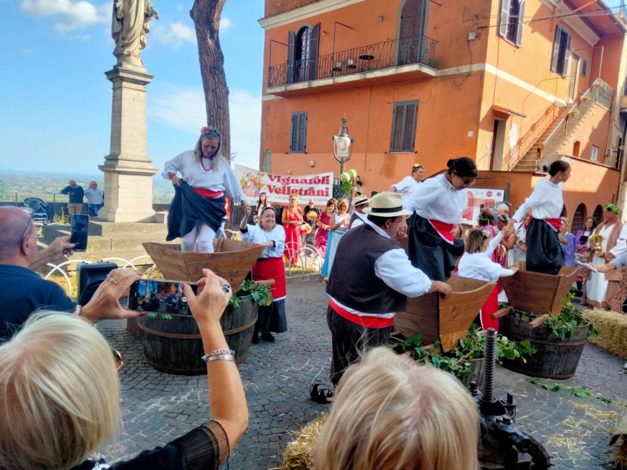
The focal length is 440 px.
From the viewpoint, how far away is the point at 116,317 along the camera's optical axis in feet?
6.68

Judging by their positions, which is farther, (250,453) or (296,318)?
(296,318)

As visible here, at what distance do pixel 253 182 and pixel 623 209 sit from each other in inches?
757

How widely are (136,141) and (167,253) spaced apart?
6.91 meters

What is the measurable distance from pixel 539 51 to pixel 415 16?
17.6 ft

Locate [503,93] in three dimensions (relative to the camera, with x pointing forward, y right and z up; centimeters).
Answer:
(1602, 691, 515)

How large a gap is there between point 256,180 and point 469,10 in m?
10.1

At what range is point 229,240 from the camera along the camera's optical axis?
18.4 ft

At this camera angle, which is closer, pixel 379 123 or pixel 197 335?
pixel 197 335

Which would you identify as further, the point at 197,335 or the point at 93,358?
the point at 197,335

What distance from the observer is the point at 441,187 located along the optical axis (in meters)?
4.40

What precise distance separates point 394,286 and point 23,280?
220 cm

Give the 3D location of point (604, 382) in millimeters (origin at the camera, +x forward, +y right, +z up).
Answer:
(5496, 3633, -1838)

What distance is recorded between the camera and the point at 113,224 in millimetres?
9438

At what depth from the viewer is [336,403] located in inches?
49.6

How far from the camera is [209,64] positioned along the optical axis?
39.6 feet

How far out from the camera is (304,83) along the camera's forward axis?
1912 cm

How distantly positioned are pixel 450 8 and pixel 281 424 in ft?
52.7

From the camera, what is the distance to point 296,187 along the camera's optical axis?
11.2 metres

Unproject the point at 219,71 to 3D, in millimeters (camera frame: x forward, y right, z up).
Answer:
(12172, -2598, 4527)

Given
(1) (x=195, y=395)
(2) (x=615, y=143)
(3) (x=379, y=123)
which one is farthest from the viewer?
(2) (x=615, y=143)

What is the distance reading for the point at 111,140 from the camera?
10.0 meters

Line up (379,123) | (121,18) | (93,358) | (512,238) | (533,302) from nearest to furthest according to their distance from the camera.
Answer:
(93,358)
(533,302)
(512,238)
(121,18)
(379,123)
